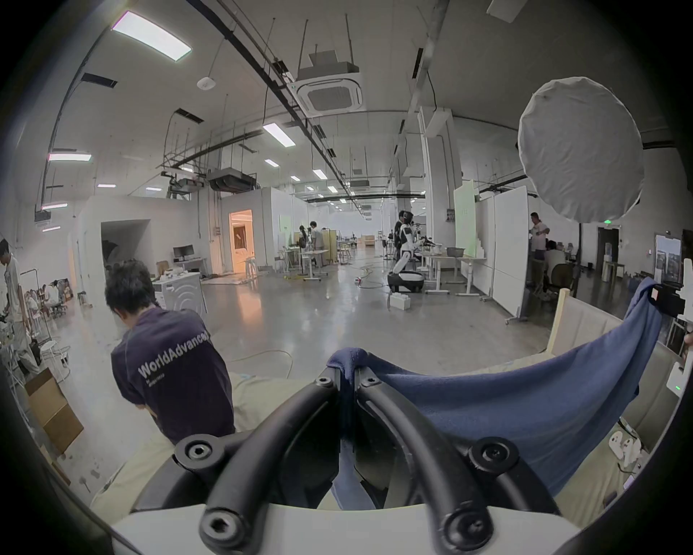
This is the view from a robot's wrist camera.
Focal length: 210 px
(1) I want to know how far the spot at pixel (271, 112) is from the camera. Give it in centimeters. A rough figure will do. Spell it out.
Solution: three hundred sixty centimetres
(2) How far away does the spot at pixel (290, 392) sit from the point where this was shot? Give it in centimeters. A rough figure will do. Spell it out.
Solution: eighty-three centimetres
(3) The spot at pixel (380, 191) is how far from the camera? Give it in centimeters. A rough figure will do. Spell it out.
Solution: seven hundred fifteen centimetres
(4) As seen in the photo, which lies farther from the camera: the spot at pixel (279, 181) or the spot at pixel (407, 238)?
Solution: the spot at pixel (279, 181)
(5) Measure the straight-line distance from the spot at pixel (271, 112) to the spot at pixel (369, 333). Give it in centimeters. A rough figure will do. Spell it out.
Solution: five hundred fourteen centimetres
